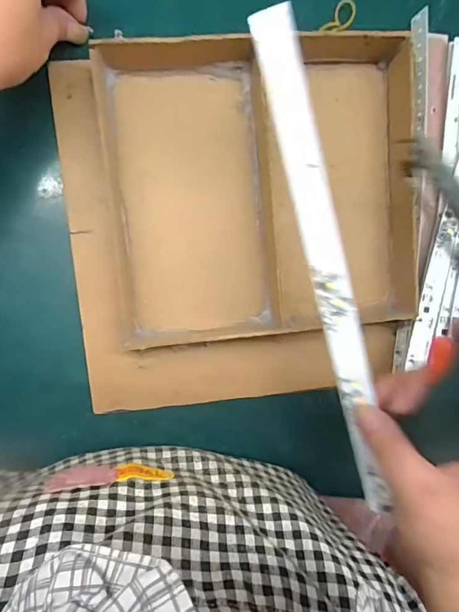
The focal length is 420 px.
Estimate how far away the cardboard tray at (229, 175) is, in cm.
31.3
